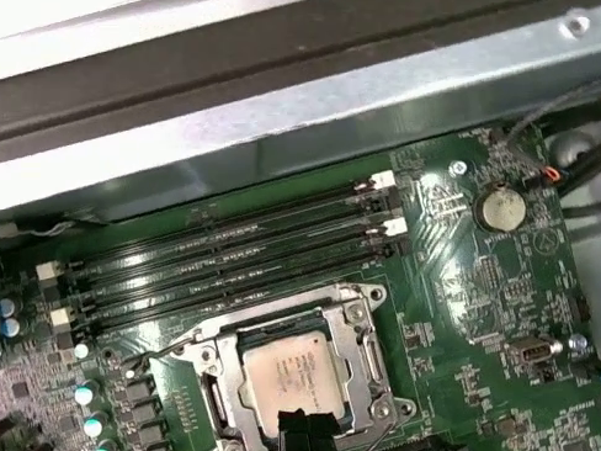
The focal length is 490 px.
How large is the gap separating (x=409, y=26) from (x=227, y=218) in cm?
15.5

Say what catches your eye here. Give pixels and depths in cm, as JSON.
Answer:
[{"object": "grey case wall", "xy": [253, 104], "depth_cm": 7.5}, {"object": "cpu cover", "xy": [365, 361], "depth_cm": 22.0}, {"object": "green motherboard", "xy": [475, 313], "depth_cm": 23.1}]

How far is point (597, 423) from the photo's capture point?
9.26 inches

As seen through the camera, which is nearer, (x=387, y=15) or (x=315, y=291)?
(x=387, y=15)

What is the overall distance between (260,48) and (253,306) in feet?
0.53

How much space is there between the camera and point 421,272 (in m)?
0.23

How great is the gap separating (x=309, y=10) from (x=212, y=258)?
158 millimetres

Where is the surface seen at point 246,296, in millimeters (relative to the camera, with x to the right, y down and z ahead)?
(-25, 32, 221)

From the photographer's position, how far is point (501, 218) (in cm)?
22.6

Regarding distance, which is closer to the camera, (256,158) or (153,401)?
(256,158)

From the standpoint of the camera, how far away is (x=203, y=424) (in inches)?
8.60

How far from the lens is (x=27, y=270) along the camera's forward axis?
0.702 ft

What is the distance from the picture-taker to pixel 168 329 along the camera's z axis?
21.8 cm

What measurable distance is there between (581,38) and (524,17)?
0.033 feet

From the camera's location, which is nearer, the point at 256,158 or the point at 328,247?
the point at 256,158

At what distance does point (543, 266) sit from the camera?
0.769 ft

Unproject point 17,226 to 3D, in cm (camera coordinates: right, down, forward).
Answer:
(-10.7, 0.0, 17.8)

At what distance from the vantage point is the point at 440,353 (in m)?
0.23
